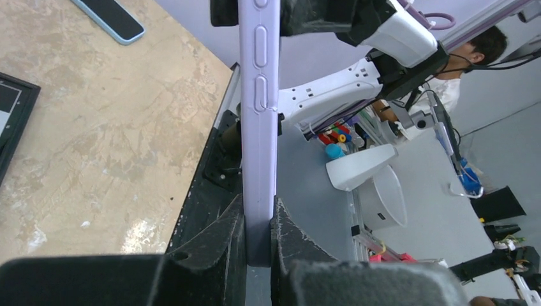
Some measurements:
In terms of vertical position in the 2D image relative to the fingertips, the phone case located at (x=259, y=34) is further up.
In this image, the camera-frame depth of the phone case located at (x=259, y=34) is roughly 0.086 metres.
